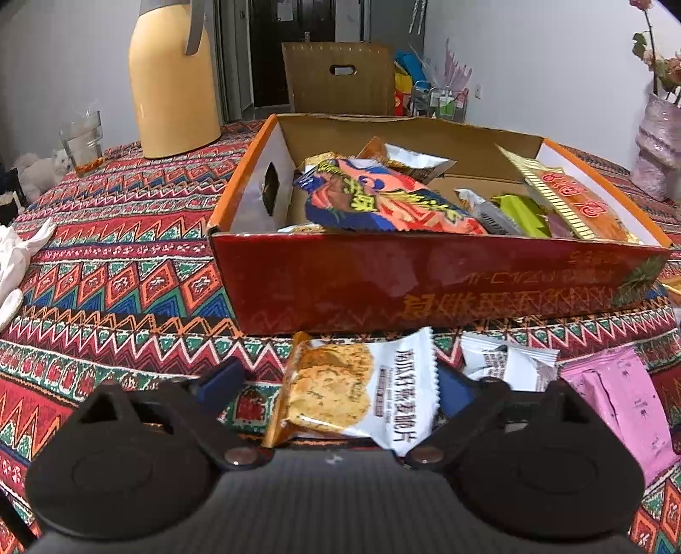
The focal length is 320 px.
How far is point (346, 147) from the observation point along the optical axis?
0.322 meters

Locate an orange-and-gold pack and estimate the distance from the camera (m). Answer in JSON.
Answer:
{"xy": [570, 200], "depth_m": 0.209}

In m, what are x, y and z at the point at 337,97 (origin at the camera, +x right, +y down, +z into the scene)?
(0.006, -0.636, 0.952)

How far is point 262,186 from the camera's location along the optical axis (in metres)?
0.210

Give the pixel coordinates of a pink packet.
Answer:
(617,401)

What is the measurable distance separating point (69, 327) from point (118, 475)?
0.668 ft

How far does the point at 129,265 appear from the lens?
0.735 feet

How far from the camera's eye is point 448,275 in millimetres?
145

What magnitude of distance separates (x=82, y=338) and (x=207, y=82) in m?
0.421

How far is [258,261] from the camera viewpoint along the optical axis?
135mm

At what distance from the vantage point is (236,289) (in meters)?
0.147

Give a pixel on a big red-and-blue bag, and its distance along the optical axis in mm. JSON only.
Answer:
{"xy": [383, 200], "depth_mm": 132}

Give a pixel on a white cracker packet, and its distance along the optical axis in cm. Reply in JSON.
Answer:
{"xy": [362, 392], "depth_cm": 12.5}

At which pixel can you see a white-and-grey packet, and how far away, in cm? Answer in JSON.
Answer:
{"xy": [507, 362], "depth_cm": 13.1}

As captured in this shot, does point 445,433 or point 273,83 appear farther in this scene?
point 273,83

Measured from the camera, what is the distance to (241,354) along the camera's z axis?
0.550ft

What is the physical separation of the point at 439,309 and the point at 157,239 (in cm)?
23.7

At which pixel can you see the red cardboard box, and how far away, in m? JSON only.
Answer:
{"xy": [426, 290], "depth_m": 0.152}

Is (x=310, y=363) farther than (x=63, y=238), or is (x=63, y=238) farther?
(x=63, y=238)

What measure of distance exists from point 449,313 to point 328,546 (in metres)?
0.148

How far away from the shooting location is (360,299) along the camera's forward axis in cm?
15.4

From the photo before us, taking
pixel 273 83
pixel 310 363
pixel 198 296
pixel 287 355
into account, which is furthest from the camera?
pixel 273 83

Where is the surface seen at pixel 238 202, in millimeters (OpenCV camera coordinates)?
(-51, -43, 157)
